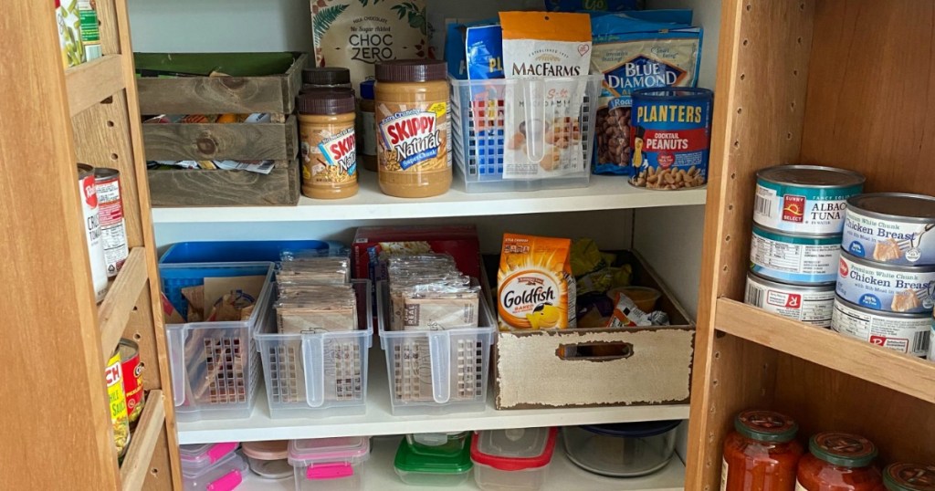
Q1. Based on this photo, what's the distance between the plastic food container at column 622, row 447 and the clear plastic basket at column 215, row 346?
A1. 60 cm

Q2. Any idea how wide the clear plastic basket at column 215, row 346 is?
A2. 11 cm

Q3. Width across the wooden crate at column 603, row 373, please.
A3. 27 cm

Q4. How wide is the can with blue label at column 670, row 138 from the gripper's point of view?
A4. 10 cm

Q5. What size is the plastic food container at column 622, row 447 along its longest edge?
A5. 16 cm

